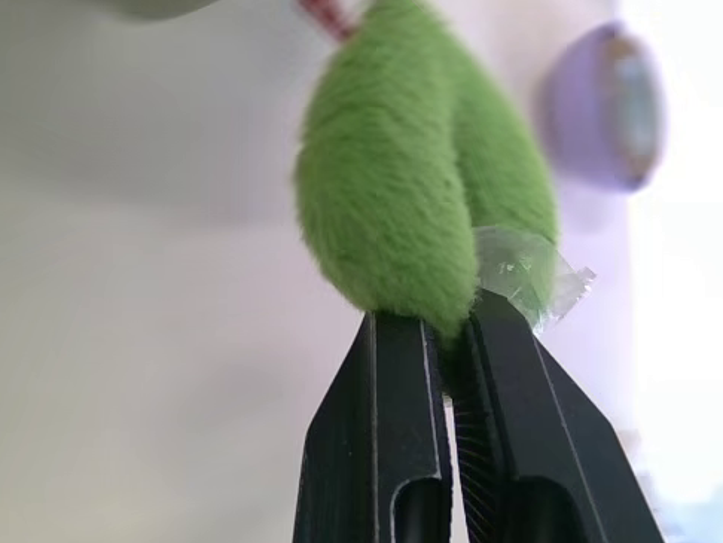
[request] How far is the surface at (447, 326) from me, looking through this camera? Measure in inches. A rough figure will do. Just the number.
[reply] 3
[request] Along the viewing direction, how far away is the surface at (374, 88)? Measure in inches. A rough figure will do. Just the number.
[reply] 3
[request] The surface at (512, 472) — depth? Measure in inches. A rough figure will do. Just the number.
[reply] 2
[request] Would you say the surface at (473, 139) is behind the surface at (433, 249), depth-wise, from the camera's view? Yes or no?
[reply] yes
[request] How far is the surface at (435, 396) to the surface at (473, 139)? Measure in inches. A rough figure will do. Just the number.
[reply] 2
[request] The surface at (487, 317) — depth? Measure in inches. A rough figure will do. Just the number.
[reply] 3
